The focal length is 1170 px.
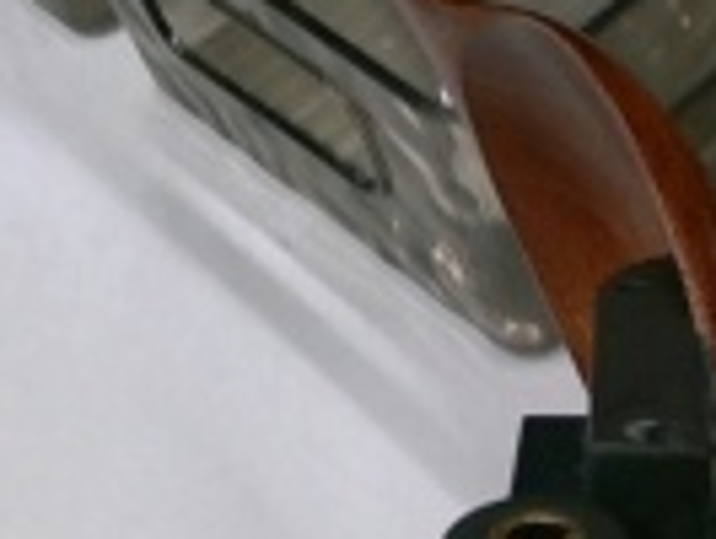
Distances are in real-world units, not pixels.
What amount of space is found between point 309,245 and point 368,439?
5.7 centimetres

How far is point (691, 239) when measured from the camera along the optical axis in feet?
0.311

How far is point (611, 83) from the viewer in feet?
0.371

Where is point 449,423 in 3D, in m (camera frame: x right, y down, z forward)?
(0.020, 0.032, 0.245)

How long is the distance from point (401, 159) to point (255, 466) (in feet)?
0.241

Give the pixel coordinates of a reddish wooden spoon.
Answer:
(514, 72)

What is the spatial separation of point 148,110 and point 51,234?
4.3 cm

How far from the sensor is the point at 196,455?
25.8 cm

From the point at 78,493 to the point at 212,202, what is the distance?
7.9 cm

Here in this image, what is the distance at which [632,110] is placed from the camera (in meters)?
0.110

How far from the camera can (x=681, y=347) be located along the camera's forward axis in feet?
0.276

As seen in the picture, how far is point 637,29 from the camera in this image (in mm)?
206

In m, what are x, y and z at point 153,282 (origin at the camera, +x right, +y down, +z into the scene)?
(-0.046, 0.003, 0.292)

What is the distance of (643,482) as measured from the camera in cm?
7.1

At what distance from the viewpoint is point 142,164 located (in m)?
0.318
